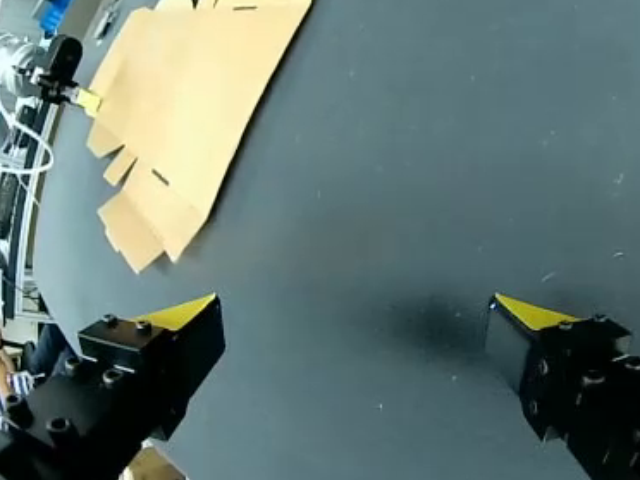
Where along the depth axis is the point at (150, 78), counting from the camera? 39.7 centimeters
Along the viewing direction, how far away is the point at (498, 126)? 17.1 centimeters
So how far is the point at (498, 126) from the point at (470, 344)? 11.7 centimeters
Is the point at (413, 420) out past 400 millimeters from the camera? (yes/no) No
